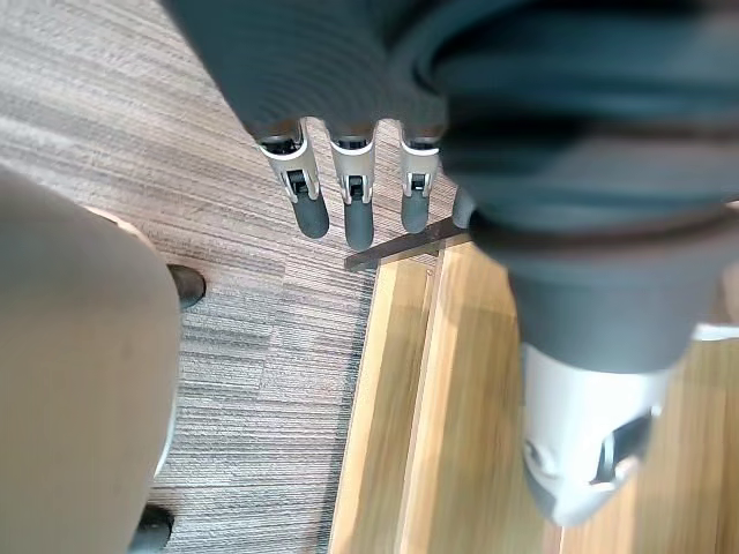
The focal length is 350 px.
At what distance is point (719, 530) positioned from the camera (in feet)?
0.84

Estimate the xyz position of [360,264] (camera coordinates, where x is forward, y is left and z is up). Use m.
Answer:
(0.548, 0.028, 0.037)

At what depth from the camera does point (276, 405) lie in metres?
0.55

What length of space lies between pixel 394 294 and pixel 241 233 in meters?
0.25

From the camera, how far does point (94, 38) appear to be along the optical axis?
458 millimetres

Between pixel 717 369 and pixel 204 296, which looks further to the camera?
pixel 204 296

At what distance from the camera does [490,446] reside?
33.0 centimetres

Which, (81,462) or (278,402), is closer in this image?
(81,462)

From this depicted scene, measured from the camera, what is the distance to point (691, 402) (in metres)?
0.25

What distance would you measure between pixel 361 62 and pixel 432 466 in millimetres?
352

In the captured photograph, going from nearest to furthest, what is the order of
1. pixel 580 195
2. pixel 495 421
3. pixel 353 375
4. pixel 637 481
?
pixel 580 195
pixel 637 481
pixel 495 421
pixel 353 375

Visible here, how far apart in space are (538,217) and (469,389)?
0.31 meters

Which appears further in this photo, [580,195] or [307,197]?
[307,197]

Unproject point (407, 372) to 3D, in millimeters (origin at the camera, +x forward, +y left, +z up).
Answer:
(529, -44, -129)

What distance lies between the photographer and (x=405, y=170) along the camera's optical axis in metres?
0.15

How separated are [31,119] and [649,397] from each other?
0.65 meters

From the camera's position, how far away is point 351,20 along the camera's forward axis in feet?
0.18

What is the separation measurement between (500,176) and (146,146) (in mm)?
575

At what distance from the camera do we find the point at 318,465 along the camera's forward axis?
0.57m

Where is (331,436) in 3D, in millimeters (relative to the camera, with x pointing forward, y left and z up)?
(586, 78, -252)

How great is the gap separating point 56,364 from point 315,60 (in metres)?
0.14

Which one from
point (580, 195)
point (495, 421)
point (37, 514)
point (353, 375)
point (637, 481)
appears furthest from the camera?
point (353, 375)

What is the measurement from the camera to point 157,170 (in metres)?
0.49
